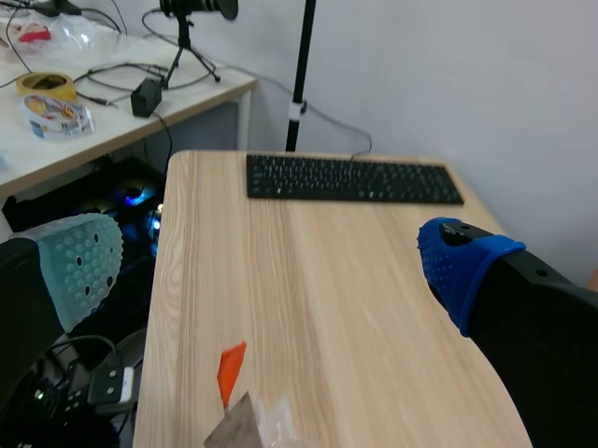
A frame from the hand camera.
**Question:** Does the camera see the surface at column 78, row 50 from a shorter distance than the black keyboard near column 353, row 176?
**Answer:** No

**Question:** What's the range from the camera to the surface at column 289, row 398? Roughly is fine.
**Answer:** About 40cm

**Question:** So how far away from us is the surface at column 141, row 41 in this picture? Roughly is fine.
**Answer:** About 105cm

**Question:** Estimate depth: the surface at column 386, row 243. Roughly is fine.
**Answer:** About 59cm

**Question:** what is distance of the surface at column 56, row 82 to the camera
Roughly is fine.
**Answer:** About 74cm

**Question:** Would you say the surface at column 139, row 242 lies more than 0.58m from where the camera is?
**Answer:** Yes

